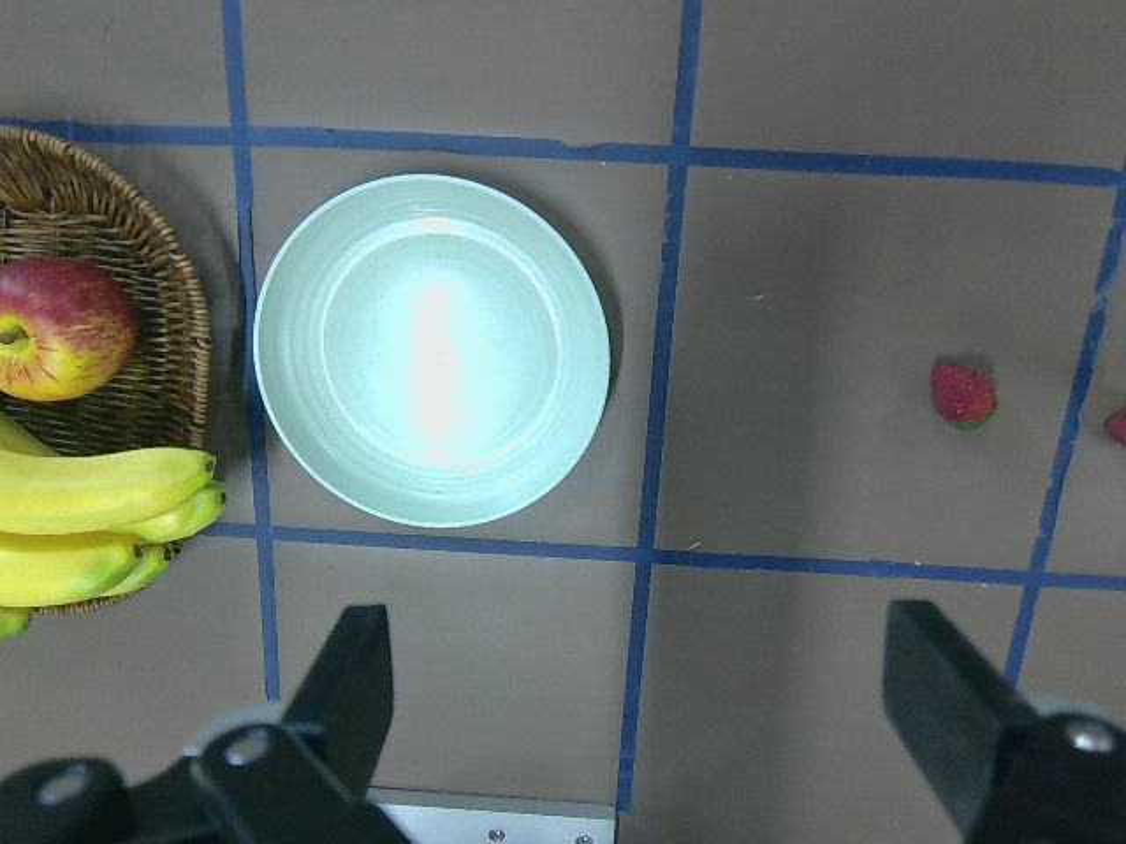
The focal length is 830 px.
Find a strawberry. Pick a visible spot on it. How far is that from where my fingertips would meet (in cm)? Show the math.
Where the fingertips would meet: pixel (636, 619), depth: about 15.9 cm
Strawberry: pixel (963, 394), depth: about 45.3 cm
Ahead = object depth - fingertip depth = 45.3 - 15.9 = 29.4 cm
Right of the fingertips: about 20.1 cm
Down from the fingertips: about -5.2 cm
Total distance = sqrt(ahead^2 + right^2 + down^2) = sqrt(29.4^2 + 20.1^2 + (-5.2)^2) = 36.0 cm
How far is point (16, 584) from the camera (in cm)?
42.1
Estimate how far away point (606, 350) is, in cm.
45.3
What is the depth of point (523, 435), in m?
0.481
